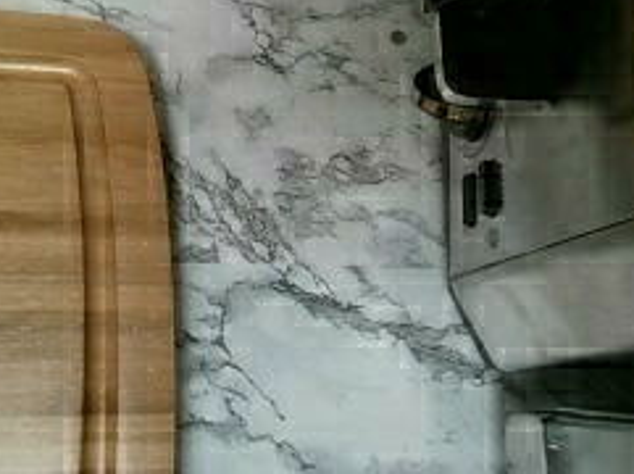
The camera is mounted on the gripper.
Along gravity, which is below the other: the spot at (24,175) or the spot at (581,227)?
It's the spot at (24,175).

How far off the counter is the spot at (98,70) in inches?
It's 0.7 in up.

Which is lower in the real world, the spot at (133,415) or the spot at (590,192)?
It's the spot at (133,415).

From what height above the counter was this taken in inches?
It's 10.7 in up.

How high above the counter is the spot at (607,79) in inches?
Its height is 4.8 in.

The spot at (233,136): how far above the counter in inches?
It's 0.0 in up.

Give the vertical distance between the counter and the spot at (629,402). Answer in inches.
Its height is 3.0 in.

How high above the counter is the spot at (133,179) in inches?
Its height is 0.7 in.

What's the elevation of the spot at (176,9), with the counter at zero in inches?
It's 0.0 in up.

